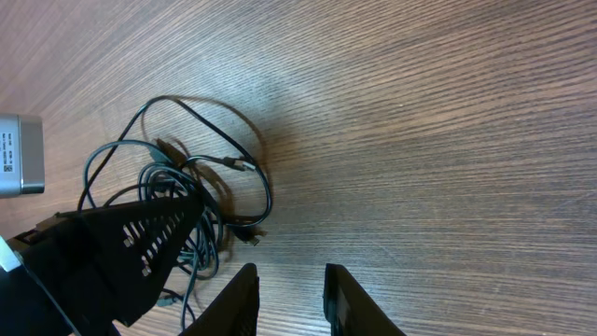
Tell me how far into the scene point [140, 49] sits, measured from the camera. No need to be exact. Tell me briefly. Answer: Maybe 29 cm.
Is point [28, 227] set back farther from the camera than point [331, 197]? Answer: Yes
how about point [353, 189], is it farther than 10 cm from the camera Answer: Yes
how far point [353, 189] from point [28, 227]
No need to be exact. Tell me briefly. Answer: About 58 cm apart.
